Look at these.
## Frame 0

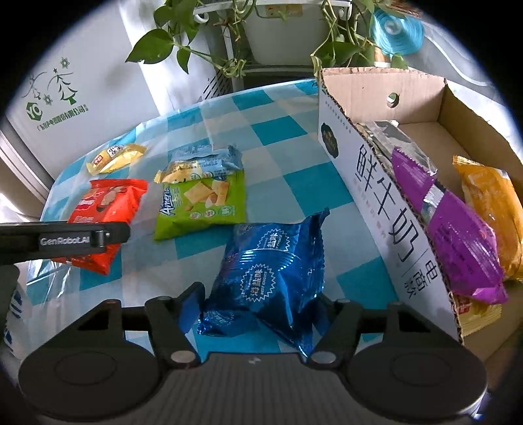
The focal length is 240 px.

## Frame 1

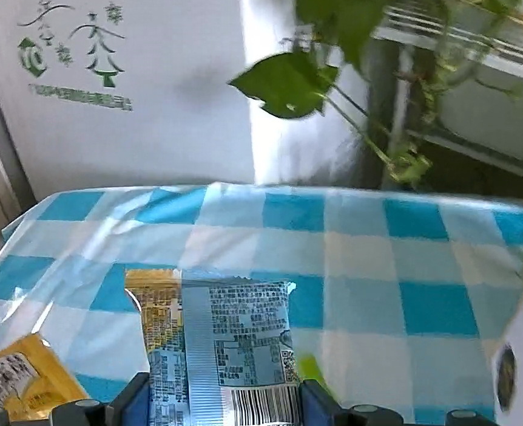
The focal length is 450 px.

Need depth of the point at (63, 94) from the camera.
~0.518 m
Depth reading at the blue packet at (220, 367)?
~0.131 m
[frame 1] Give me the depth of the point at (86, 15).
~0.412 m
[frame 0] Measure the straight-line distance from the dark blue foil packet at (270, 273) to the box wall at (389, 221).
~0.096 m
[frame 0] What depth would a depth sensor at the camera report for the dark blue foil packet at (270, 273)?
~0.104 m
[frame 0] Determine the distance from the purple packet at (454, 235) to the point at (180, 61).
~0.472 m
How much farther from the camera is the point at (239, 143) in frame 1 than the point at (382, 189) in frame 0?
0.264 m
